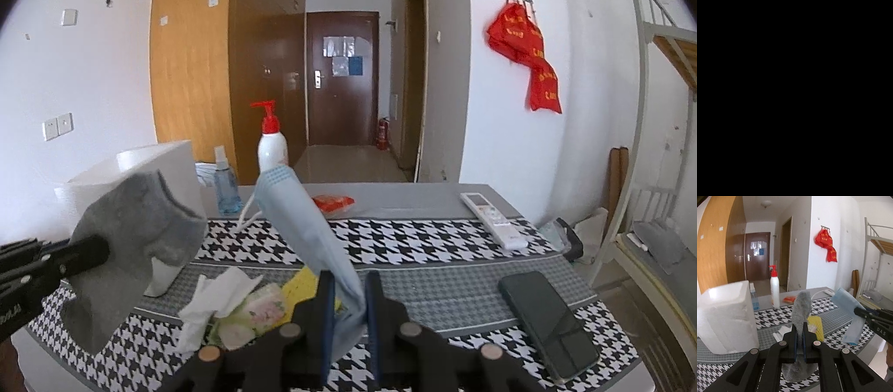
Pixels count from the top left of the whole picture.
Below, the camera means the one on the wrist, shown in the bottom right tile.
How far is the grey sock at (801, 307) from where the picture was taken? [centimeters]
10.3 cm
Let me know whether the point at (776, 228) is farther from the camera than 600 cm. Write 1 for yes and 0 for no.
0
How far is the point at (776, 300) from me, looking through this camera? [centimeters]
42.1 cm
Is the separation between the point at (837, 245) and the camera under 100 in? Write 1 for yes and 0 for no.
1
